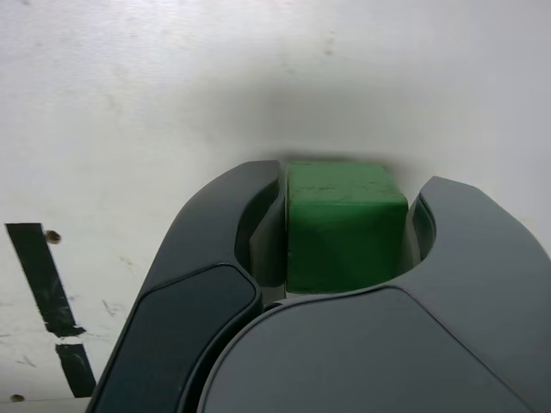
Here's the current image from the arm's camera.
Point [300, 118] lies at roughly 7 inches from the camera.
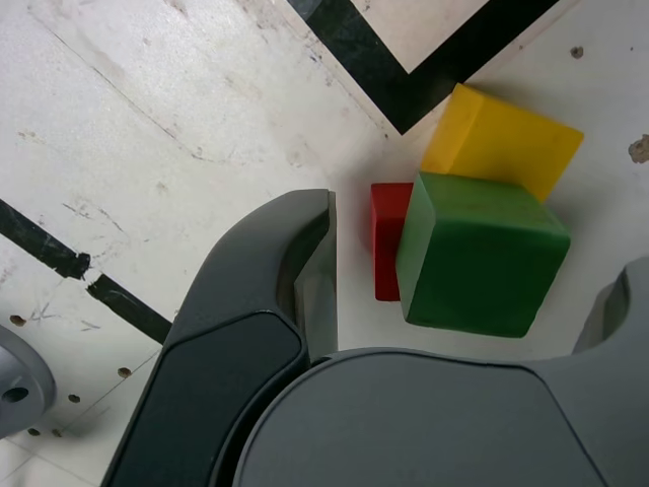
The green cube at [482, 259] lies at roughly 5 inches from the camera.
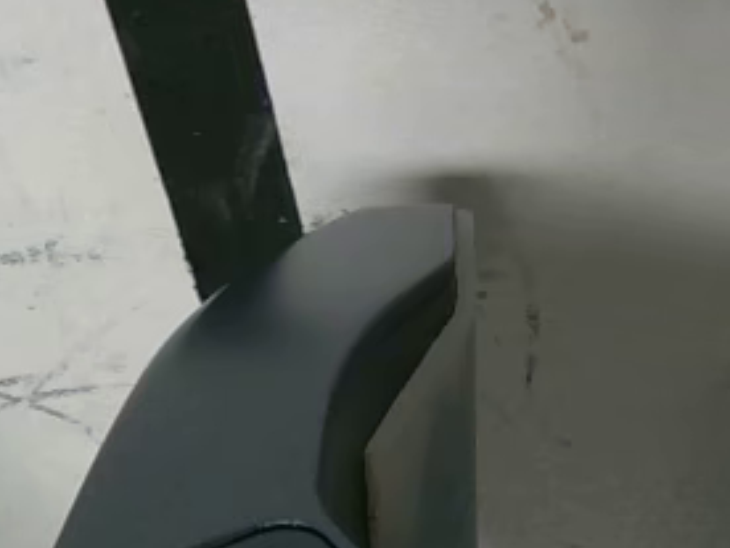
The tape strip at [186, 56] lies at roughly 6 inches from the camera.
